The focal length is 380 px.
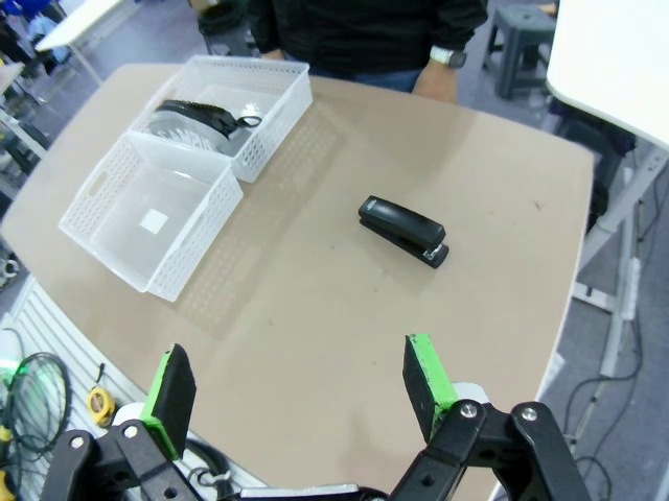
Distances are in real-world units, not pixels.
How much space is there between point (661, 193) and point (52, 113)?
440.2cm

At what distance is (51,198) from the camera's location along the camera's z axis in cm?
69.5

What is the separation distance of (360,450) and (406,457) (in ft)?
0.166

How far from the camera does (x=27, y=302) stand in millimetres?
772

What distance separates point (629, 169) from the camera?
135.8cm

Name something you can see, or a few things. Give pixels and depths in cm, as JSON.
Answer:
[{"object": "watch", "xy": [443, 61], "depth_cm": 57.9}, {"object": "stapler", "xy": [404, 231], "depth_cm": 42.7}]

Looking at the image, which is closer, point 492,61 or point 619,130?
point 619,130

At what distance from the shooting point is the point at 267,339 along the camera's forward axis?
45.3cm

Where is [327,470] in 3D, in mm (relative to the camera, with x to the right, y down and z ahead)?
(-8, 232, 374)

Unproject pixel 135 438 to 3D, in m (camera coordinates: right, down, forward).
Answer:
(-0.055, 0.050, 0.087)

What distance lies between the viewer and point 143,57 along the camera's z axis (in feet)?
8.593

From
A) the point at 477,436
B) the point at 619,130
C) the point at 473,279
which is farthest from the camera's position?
the point at 619,130

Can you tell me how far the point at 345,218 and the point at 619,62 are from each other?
0.669 meters

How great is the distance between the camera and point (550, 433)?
84 mm

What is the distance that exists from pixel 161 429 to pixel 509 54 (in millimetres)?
1877

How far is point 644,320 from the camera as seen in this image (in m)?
1.120

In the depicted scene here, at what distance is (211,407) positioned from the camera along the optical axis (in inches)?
16.89

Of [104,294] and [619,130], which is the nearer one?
[104,294]
